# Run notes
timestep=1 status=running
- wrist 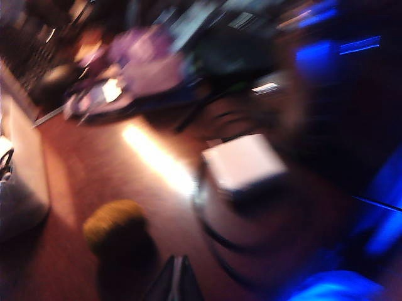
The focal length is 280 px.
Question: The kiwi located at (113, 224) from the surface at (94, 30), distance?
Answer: roughly 62.8 centimetres

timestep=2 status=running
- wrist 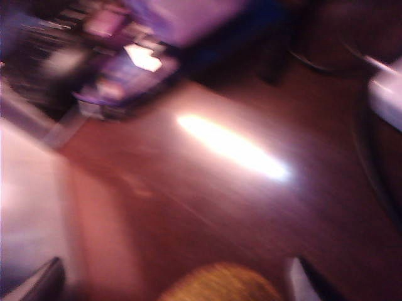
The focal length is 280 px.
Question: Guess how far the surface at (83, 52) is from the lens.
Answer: About 40.4 centimetres from the camera.

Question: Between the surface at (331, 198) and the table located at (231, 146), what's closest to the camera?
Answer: The surface at (331, 198) is nearer.

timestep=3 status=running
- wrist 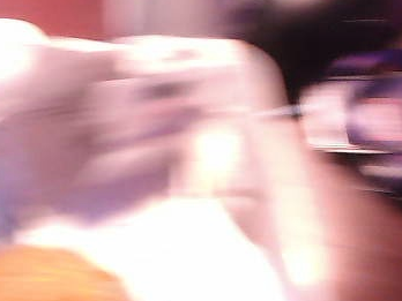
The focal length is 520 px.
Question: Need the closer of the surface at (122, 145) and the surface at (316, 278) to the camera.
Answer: the surface at (122, 145)

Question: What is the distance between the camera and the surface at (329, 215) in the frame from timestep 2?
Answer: I'd estimate 16.2 centimetres.

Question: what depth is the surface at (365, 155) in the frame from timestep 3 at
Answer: 32.1 centimetres.

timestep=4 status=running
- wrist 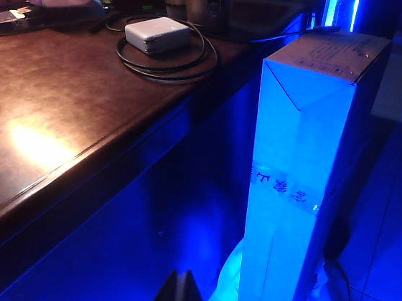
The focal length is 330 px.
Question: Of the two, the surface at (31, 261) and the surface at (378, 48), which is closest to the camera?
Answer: It's the surface at (31, 261).

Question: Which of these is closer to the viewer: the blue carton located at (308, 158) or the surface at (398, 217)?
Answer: The blue carton located at (308, 158).

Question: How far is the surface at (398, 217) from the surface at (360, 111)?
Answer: Straight line: 102.1 centimetres.

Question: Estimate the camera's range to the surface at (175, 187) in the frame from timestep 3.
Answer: Its depth is about 22.1 centimetres.

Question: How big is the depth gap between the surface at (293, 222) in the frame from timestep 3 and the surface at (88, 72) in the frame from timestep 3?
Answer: My estimate is 10.6 centimetres.

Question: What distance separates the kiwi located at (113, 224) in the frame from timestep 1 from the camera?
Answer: 31.0 centimetres from the camera.

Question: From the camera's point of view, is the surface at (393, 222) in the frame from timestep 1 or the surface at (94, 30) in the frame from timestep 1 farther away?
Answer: Farther: the surface at (94, 30) in the frame from timestep 1

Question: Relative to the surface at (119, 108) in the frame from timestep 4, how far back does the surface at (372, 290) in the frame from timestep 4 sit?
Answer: My estimate is 61.8 centimetres.

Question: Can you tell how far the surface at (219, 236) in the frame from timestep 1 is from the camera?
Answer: About 34.2 centimetres.

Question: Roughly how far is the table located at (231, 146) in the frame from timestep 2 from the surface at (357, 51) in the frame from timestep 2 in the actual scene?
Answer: It comes to 11.9 centimetres.

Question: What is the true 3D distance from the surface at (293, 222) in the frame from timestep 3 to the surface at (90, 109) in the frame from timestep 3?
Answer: ~14.6 centimetres

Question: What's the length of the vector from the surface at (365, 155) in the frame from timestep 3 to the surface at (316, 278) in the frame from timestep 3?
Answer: ~8.7 centimetres

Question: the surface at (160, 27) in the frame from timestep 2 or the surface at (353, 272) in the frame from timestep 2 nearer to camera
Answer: It looks like the surface at (353, 272) in the frame from timestep 2 is nearer.

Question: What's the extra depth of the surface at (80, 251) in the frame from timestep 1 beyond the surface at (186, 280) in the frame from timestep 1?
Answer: My estimate is 27.3 centimetres.

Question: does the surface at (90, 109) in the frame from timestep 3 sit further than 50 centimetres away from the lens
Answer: nope

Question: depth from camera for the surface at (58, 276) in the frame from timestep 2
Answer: It's about 9.1 centimetres away.

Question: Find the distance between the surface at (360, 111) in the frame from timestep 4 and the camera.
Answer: 41.3 centimetres, roughly.

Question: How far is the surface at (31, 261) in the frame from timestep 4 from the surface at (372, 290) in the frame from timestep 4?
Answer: Around 103.5 centimetres, point to point.

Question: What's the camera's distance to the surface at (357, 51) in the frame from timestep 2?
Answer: Maybe 21.7 centimetres.

